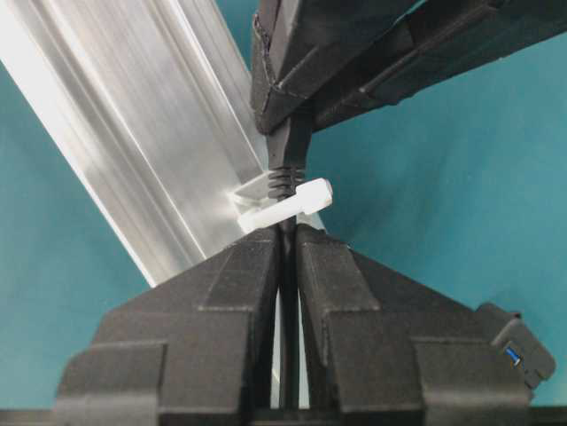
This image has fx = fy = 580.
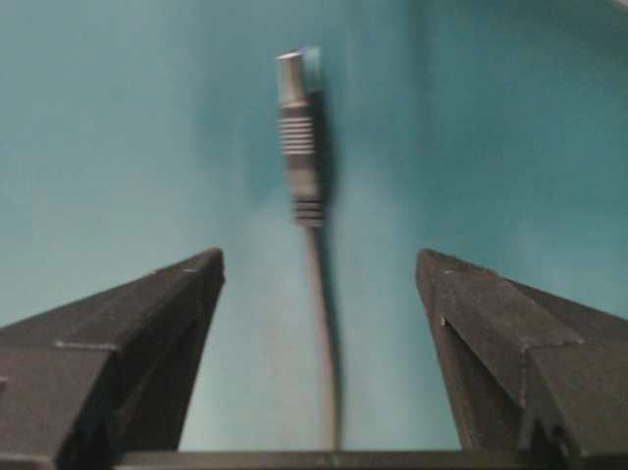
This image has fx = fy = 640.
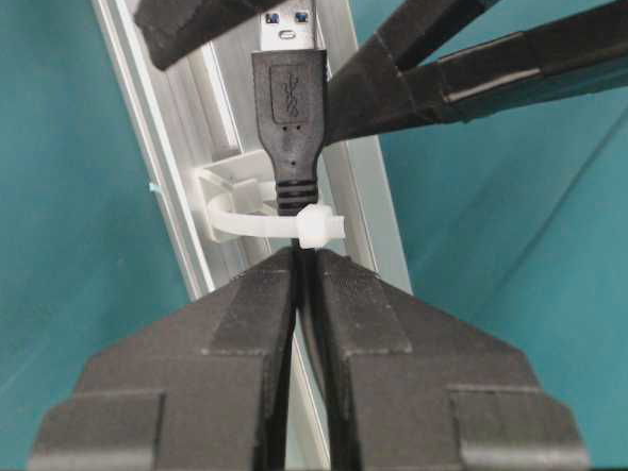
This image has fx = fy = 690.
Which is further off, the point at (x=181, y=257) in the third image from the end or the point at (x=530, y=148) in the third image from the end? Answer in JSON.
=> {"answer": "point at (x=530, y=148) in the third image from the end"}
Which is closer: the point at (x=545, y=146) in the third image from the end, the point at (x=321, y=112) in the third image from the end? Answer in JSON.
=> {"answer": "point at (x=321, y=112) in the third image from the end"}
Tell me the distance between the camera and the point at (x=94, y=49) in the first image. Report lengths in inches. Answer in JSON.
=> {"answer_in": 6.1}
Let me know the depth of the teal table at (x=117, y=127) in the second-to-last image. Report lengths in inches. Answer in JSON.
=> {"answer_in": 7.0}
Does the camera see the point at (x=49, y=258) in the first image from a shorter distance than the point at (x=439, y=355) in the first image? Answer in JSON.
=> {"answer": false}
